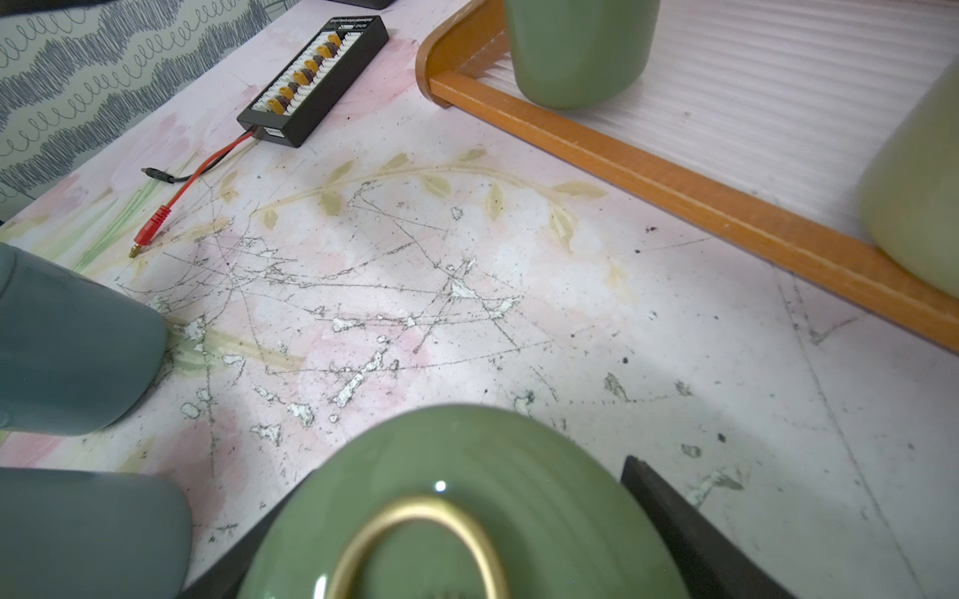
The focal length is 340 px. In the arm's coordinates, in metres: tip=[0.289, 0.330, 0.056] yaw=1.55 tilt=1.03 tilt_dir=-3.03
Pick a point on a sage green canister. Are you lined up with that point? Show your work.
Sage green canister: at (81, 338)
Spot straight below the gripper: (500, 493)
Gap right in the image: about -0.208 m
Gap up in the image: about 0.063 m
Image right, in the arm's axes = (cos(yaw), sin(yaw)) = (cos(1.55), sin(1.55)) = (0.021, 1.000)
Image up, in the arm's axes = (-sin(yaw), cos(yaw)) = (-1.000, 0.021)
Move = gap right * image right + gap up * image up = -0.208 * (0.021, 1.000) + 0.063 * (-1.000, 0.021) = (-0.067, -0.207) m
Goal = tip + move = (0.289, 0.330) + (-0.067, -0.207) = (0.222, 0.123) m
Distance to move = sqrt((-0.067)^2 + (-0.207)^2) = 0.218 m
Lined up (within 0.02 m)? 0.218 >= 0.02, so no
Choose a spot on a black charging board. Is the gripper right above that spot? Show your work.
Black charging board: at (287, 130)
Spot straight below the gripper: (500, 493)
Gap right in the image: about -0.160 m
Gap up in the image: about 0.233 m
Image right, in the arm's axes = (cos(yaw), sin(yaw)) = (cos(1.55), sin(1.55)) = (0.021, 1.000)
Image up, in the arm's axes = (-sin(yaw), cos(yaw)) = (-1.000, 0.021)
Move = gap right * image right + gap up * image up = -0.160 * (0.021, 1.000) + 0.233 * (-1.000, 0.021) = (-0.236, -0.155) m
Goal = tip + move = (0.289, 0.330) + (-0.236, -0.155) = (0.053, 0.175) m
Distance to move = sqrt((-0.236)^2 + (-0.155)^2) = 0.282 m
Lined up (within 0.02 m)? 0.282 >= 0.02, so no
